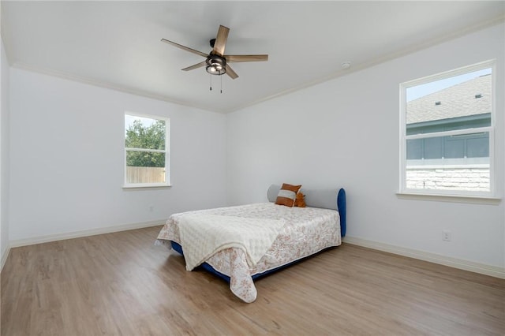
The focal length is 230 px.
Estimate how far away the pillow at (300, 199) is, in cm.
383.6
